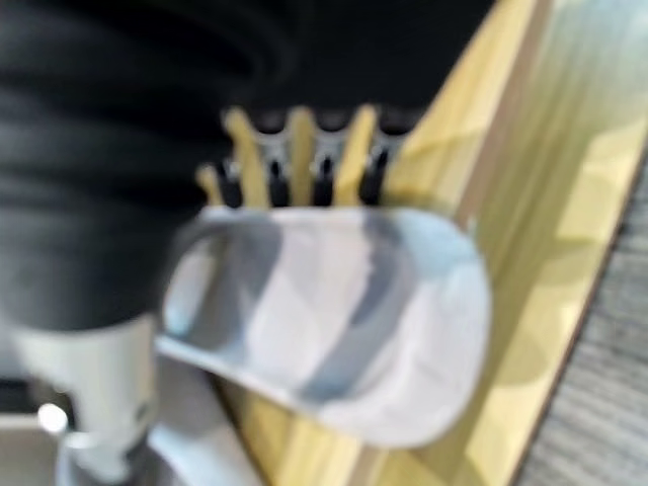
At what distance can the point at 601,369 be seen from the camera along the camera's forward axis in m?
0.316

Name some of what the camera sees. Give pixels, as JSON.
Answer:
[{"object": "wooden shoe rack", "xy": [566, 203]}, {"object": "grey-and-white striped slipper", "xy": [324, 313]}]

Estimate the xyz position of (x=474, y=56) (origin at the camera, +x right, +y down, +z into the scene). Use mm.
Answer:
(88, -109, 172)

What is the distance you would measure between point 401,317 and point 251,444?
165mm

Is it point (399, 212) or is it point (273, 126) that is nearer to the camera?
point (273, 126)

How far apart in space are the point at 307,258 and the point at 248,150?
0.141 metres

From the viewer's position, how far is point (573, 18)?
1.038 ft

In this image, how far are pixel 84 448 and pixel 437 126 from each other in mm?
215

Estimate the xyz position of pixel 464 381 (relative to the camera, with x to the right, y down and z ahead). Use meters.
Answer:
(0.053, 0.042, 0.111)

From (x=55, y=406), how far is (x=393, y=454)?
0.355 m

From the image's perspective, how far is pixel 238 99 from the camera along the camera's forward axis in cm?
6.7

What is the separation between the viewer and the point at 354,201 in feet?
0.651

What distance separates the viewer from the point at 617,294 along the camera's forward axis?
321mm

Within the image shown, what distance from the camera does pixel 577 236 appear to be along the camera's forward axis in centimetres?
27.2

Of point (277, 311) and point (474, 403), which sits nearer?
point (277, 311)

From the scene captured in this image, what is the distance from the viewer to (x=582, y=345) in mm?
333

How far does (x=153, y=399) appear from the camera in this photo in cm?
10.9

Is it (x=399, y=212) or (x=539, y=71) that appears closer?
(x=399, y=212)
